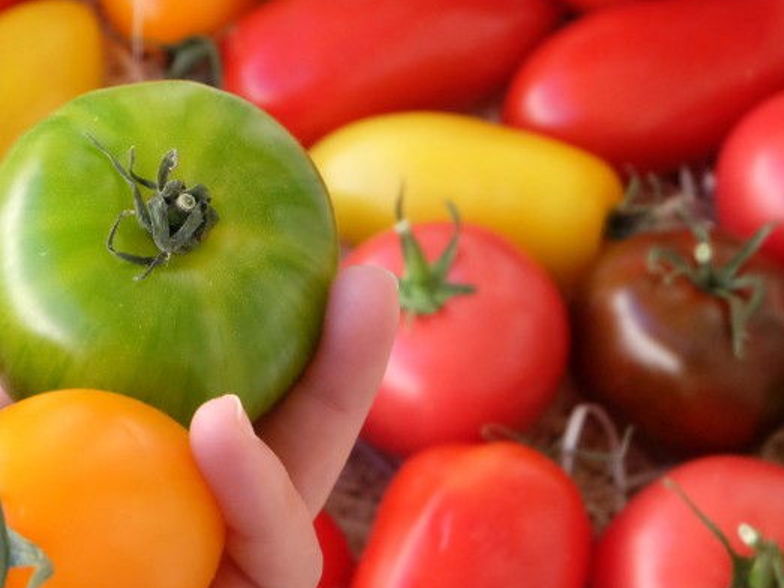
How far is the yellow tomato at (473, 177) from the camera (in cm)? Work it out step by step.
Endpoints: (310, 150), (613, 211)
True span ≈ 9.1 cm
Apparent span = √((613 - 310)² + (211 - 150)²) = 309 px
Focal length ≈ 1630 px
Distance from the camera = focal length · true span / apparent span = 1630 · 9.1 / 309 = 48.0 cm
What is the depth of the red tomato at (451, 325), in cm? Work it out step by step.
Endpoints: (403, 220), (403, 458)
True span ≈ 6.3 cm
Apparent span = 458 - 220 = 238 px
Distance from the camera = focal length · true span / apparent span = 1630 · 6.3 / 238 = 43.1 cm
